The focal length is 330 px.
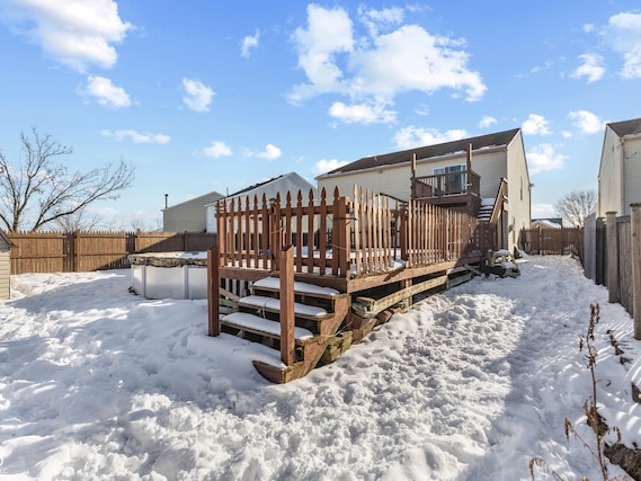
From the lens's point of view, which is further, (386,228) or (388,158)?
(388,158)

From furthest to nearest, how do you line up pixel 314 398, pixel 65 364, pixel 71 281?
pixel 71 281 → pixel 65 364 → pixel 314 398

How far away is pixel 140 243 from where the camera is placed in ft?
54.2

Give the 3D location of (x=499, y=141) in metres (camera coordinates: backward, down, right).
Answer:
(-17.64, -5.35, 9.69)

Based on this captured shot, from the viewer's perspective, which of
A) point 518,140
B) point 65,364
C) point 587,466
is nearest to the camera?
point 587,466

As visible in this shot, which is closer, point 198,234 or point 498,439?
point 498,439

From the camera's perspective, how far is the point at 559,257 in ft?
57.7

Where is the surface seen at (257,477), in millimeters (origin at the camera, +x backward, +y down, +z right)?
(-2387, 1707, -453)

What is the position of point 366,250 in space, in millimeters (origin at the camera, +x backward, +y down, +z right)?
(-4755, 147, 672)

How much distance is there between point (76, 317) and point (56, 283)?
653 cm

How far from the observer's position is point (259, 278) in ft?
16.7

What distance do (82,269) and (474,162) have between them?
19432mm

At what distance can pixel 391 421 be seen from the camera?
2.96 m

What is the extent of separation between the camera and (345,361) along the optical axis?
4202mm

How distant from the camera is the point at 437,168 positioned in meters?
18.3

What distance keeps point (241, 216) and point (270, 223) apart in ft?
2.27

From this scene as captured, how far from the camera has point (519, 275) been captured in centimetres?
1014

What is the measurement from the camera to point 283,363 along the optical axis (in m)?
3.68

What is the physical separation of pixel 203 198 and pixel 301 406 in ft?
101

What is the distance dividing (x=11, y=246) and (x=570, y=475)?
12.4m

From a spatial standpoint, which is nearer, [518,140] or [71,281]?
[71,281]

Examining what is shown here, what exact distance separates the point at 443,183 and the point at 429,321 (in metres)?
13.4

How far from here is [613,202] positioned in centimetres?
1791
